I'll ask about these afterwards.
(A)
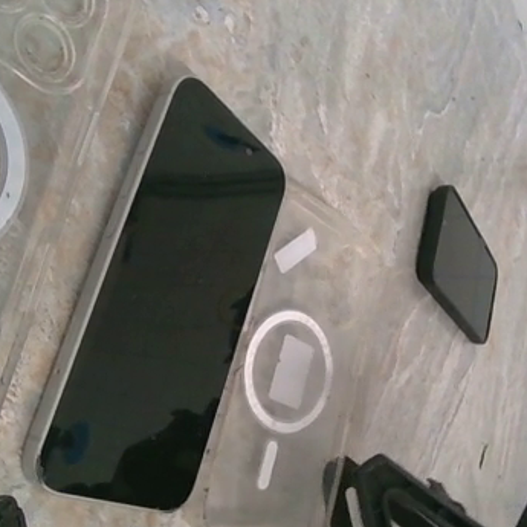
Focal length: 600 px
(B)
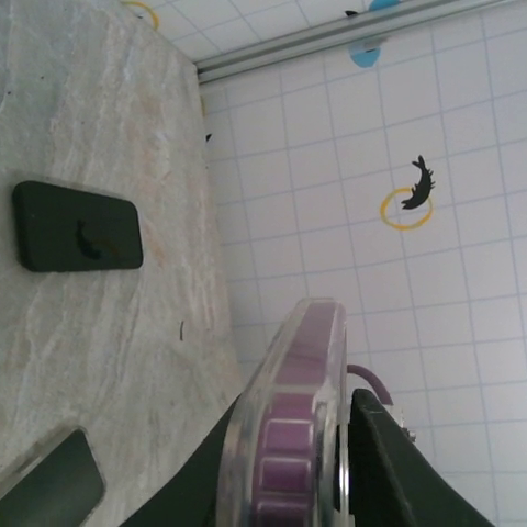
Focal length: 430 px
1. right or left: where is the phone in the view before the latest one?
Left
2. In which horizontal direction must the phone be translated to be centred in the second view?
Right
